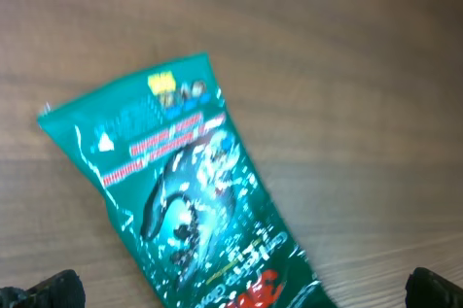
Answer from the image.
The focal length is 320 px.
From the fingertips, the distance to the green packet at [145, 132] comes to 18.0 cm.
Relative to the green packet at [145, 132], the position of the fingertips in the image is lower.
